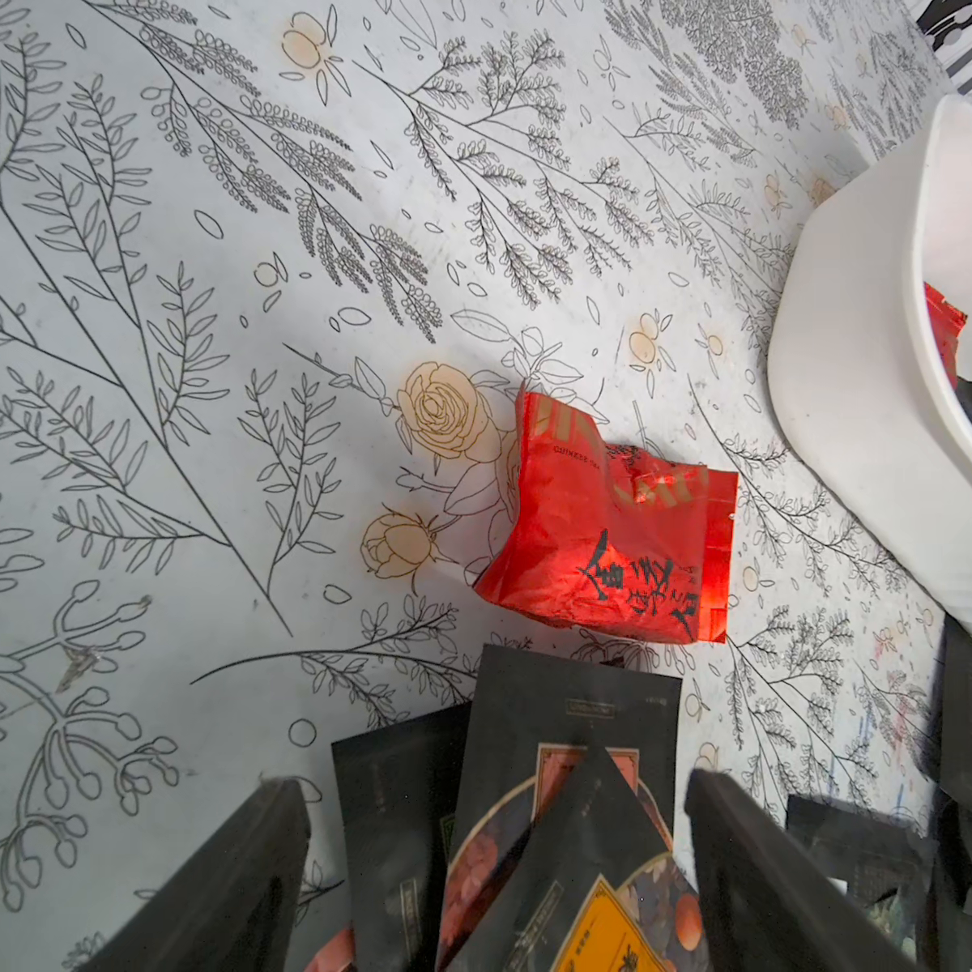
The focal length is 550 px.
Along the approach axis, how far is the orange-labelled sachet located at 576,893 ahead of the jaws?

~15 mm.

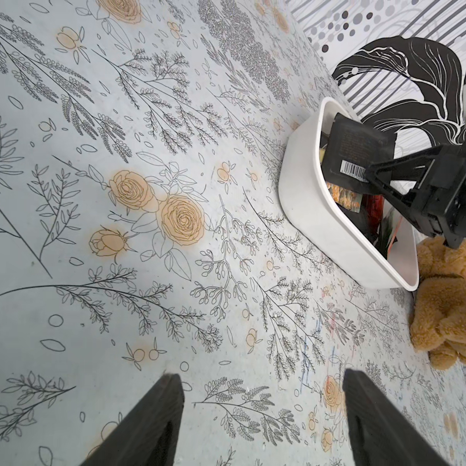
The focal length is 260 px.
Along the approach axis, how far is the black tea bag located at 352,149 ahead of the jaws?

~255 mm.

